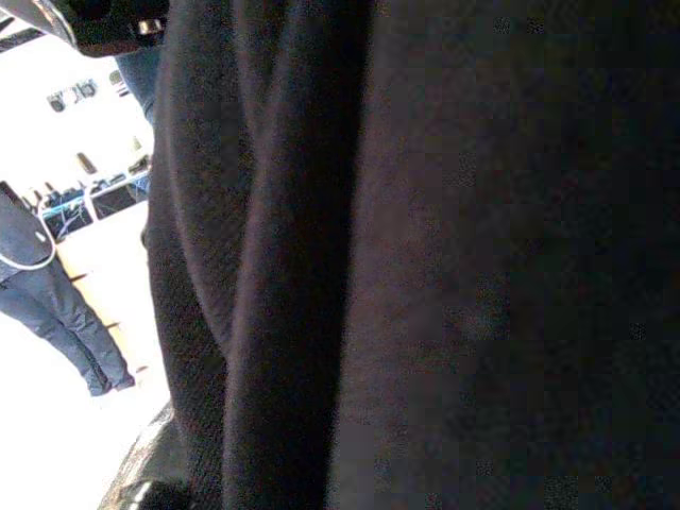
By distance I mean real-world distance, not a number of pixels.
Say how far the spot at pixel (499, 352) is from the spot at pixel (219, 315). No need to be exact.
around 4 cm
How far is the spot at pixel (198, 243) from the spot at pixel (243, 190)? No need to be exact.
around 1 cm
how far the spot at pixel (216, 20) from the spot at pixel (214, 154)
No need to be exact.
around 2 cm
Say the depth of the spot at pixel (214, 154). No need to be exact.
around 7 cm
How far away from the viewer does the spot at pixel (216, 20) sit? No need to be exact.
around 7 cm
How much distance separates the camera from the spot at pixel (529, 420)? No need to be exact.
around 6 cm
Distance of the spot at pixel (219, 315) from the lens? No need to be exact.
around 7 cm
